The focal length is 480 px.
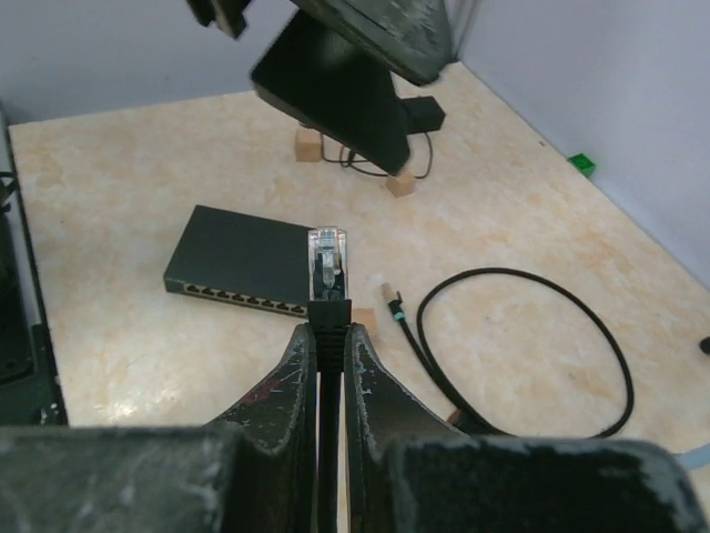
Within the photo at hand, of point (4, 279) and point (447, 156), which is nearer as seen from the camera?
point (4, 279)

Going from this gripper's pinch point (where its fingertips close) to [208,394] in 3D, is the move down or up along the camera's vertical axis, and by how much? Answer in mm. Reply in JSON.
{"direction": "down", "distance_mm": 89}

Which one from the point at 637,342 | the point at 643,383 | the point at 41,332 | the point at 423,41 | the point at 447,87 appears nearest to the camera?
the point at 423,41

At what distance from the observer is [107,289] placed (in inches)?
17.92

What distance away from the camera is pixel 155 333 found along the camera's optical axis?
0.436m

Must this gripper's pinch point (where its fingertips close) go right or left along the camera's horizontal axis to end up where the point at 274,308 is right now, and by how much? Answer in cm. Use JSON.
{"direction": "left", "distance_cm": 7.2}

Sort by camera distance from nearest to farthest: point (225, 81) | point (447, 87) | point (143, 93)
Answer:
point (143, 93), point (225, 81), point (447, 87)

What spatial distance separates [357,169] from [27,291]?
0.390 meters

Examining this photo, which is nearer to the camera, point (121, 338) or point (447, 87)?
point (121, 338)

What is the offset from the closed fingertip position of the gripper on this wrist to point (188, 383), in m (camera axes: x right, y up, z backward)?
(-0.139, -0.080, -0.264)

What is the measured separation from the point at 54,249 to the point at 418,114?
485 mm

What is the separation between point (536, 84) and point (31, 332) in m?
0.768

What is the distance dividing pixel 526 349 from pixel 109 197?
0.480 meters

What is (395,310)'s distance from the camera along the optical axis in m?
0.488

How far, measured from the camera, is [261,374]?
430 mm

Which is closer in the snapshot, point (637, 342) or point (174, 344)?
point (174, 344)

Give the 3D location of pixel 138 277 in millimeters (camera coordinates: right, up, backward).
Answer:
(-214, -10, -469)

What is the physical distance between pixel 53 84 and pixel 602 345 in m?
0.743

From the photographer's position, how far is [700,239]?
0.630 meters

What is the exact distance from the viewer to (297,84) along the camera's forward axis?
0.204 metres

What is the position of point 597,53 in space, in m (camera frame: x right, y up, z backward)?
(0.343, 0.300, -0.679)

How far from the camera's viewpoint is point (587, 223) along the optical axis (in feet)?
2.116

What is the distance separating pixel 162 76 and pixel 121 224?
0.938 ft

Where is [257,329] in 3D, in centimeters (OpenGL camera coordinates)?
(-9.3, -6.0, -45.8)

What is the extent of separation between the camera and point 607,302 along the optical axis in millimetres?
561

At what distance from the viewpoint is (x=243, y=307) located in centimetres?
47.0

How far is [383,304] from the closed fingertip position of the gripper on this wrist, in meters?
0.356
